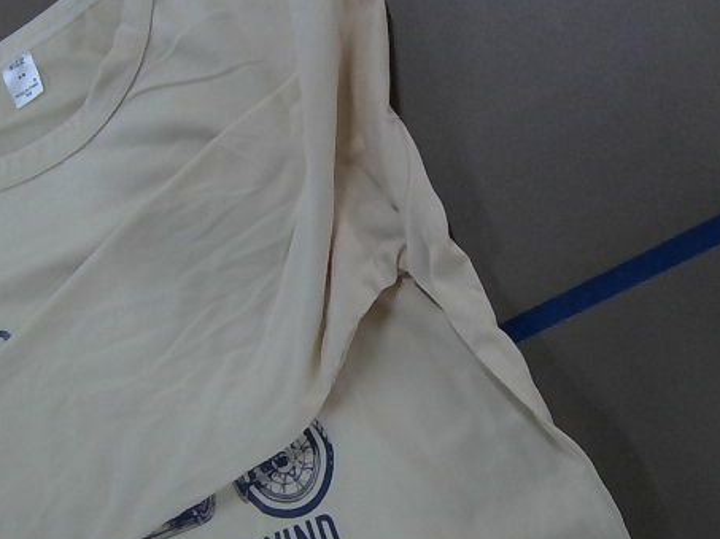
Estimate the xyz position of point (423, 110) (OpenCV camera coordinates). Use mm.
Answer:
(28, -70, 320)

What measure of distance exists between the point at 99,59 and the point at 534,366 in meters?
0.27

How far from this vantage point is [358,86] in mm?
312

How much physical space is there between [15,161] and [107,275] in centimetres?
9.0

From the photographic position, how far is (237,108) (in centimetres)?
35.0

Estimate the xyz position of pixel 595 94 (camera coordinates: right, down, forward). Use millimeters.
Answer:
(96, -71, 295)

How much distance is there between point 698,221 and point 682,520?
114mm

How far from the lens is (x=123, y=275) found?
36.4cm

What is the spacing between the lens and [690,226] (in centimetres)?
28.0

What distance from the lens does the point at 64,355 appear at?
0.38m

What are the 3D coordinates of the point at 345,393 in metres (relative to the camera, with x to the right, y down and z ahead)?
(-0.006, 0.053, 0.318)

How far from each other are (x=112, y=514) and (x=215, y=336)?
9.9 centimetres

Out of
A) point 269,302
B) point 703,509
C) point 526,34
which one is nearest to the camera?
point 703,509

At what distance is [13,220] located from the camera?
1.295 feet

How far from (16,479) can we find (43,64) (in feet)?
0.71

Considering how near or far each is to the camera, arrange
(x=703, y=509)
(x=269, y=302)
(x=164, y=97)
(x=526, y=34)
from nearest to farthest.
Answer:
(x=703, y=509) → (x=526, y=34) → (x=269, y=302) → (x=164, y=97)

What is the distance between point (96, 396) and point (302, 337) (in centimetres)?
12.2

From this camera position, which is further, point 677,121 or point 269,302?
point 269,302

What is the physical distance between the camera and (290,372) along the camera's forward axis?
32.1 cm

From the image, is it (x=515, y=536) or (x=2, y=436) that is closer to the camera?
(x=515, y=536)

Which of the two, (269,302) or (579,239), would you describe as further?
(269,302)

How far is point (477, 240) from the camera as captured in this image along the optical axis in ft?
1.01

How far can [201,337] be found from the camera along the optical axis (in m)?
0.35
